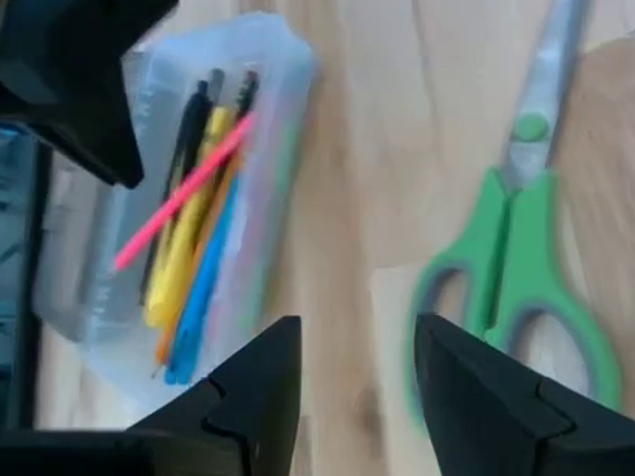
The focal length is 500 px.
| L/R offset from the fingertips to the scissors (centimetres) | right 5.7 |
| the scissors offset from the jaw tips along pointing direction (centimetres) | 7.2 |
